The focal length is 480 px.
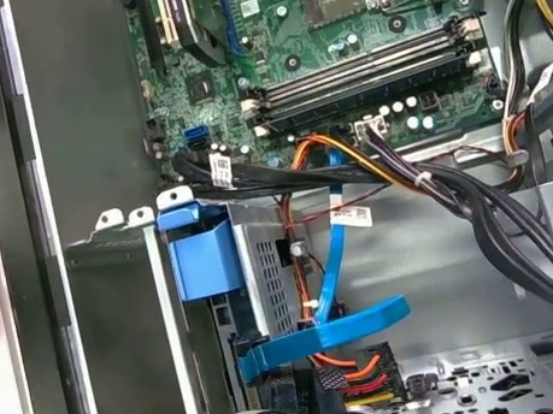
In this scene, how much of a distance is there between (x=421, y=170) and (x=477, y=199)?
0.131ft

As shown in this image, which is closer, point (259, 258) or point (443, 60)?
point (259, 258)

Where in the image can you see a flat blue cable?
(331,326)

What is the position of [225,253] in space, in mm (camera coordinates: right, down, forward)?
(-22, 20, 205)

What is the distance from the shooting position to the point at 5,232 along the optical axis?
0.692 ft

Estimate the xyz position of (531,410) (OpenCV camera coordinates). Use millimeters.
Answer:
(122, 97, 226)

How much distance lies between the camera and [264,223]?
25.4cm

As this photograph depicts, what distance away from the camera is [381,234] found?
339 millimetres

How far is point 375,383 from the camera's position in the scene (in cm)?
21.4

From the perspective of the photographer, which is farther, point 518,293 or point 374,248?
point 374,248

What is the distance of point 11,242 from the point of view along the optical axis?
0.210 m

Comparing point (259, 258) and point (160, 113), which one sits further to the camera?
point (160, 113)

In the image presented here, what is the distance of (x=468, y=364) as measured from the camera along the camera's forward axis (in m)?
0.315

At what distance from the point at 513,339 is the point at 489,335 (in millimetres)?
15

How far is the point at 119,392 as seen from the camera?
24.6cm

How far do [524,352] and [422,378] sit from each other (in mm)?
73

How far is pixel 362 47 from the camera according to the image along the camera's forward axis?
0.327 metres

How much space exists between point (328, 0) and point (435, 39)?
8.0cm
